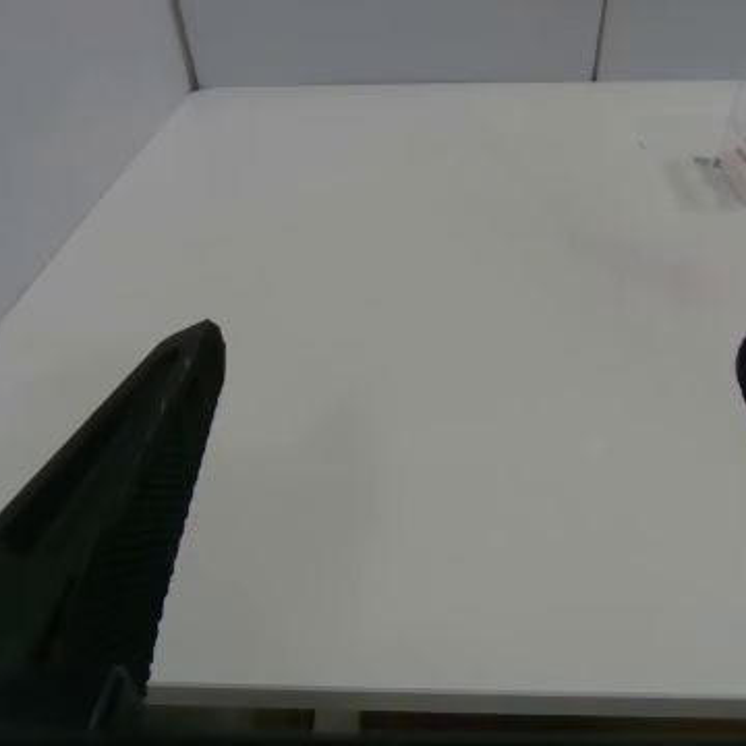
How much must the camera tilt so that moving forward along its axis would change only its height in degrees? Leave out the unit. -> 46
